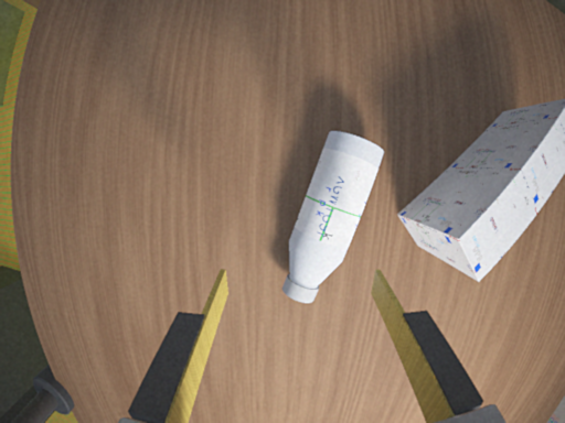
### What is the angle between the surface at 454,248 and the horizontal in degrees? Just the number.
90

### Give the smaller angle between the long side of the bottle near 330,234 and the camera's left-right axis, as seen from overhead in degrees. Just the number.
70

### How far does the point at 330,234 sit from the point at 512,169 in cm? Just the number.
15.1

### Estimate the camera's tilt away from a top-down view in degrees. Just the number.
8

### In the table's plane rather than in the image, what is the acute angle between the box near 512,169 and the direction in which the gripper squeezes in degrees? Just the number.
40

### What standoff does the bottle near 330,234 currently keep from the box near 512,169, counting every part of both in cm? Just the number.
4.4

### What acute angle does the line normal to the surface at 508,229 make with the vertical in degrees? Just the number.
0

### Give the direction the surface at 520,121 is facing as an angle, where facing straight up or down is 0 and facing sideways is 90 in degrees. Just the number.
90

